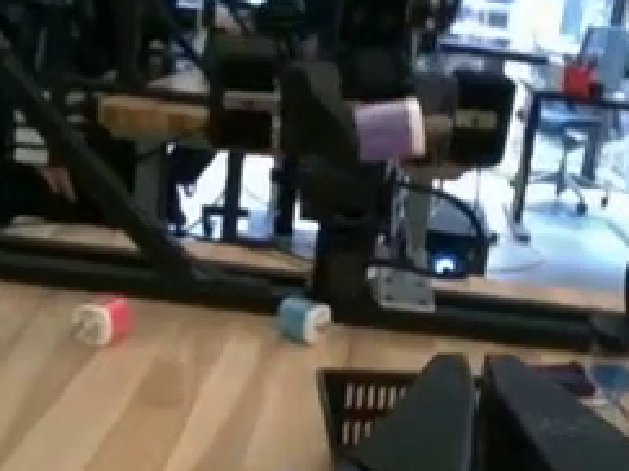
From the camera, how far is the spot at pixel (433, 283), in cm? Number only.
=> 83.0
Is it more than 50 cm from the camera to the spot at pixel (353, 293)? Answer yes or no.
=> yes
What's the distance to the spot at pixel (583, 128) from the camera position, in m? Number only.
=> 3.981
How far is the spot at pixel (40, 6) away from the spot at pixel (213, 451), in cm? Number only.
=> 151.6
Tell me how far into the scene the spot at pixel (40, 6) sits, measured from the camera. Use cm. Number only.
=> 182.5
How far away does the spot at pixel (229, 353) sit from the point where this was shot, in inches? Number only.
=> 26.4
